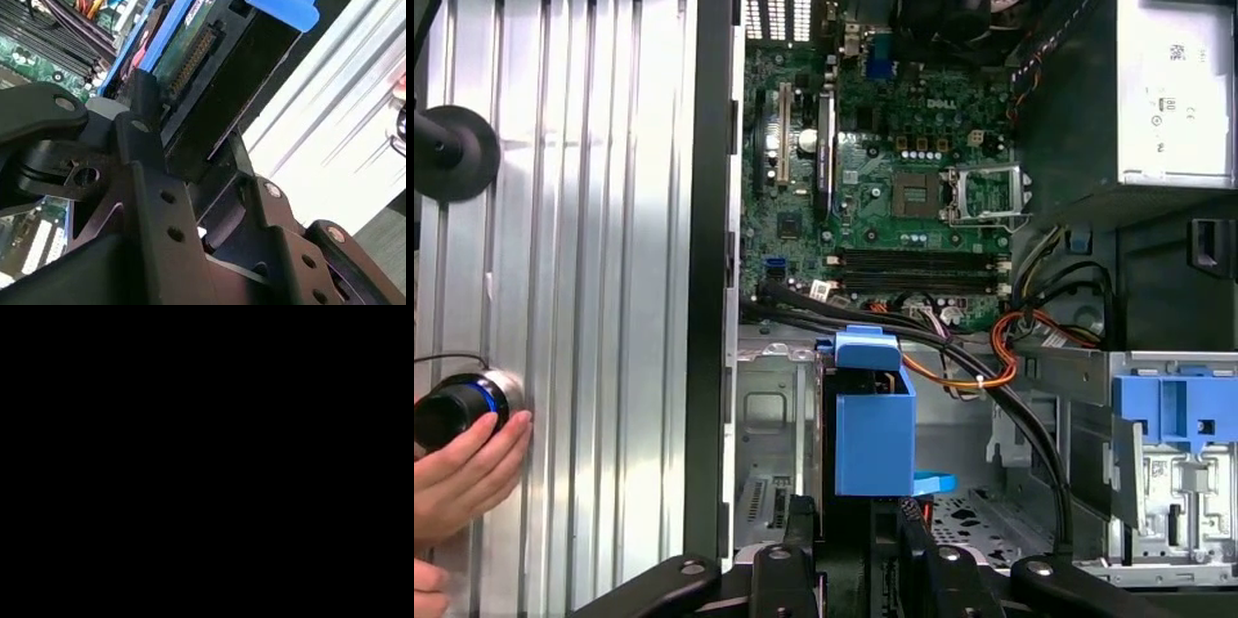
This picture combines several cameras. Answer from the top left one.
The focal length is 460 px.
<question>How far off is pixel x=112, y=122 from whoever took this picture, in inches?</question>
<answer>Estimated at 4.9 in.</answer>
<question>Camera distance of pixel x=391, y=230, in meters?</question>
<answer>It's about 1.688 m away.</answer>
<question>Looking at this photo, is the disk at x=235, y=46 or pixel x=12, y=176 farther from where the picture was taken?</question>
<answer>the disk at x=235, y=46</answer>
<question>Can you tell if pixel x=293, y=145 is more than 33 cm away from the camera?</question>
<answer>yep</answer>
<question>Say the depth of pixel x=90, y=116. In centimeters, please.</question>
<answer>Close to 12.1 cm.</answer>
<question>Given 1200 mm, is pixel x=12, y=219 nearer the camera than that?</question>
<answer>yep</answer>
